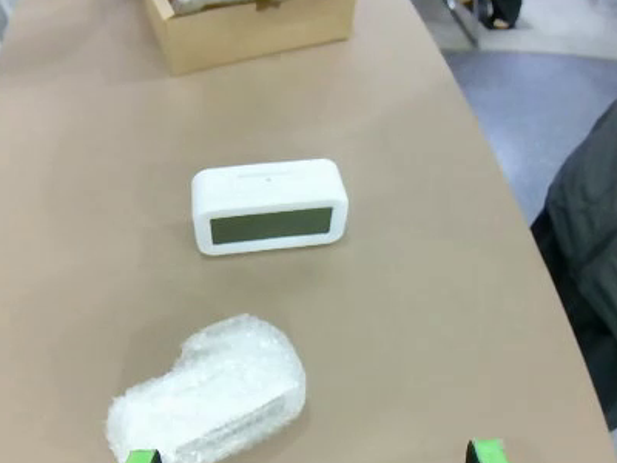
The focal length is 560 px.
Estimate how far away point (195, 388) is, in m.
0.383
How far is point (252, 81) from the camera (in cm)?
63.9
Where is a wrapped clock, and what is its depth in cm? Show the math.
Location: (210, 402)
Edges: (113, 454), (294, 348)
Size in pixels = sqrt((294 - 113)^2 + (454 - 348)^2) = 210 px
Actual size: about 15.0 cm
Distance from the camera = focal length * actual size / size in pixels = 560 * 15.0 / 210 = 40.0 cm
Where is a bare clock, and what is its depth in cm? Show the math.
Location: (270, 206)
Edges: (191, 214), (348, 198)
Size in pixels = sqrt((348 - 191)^2 + (214 - 198)^2) = 158 px
Actual size: about 13.5 cm
Distance from the camera = focal length * actual size / size in pixels = 560 * 13.5 / 158 = 47.8 cm
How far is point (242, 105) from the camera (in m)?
0.617
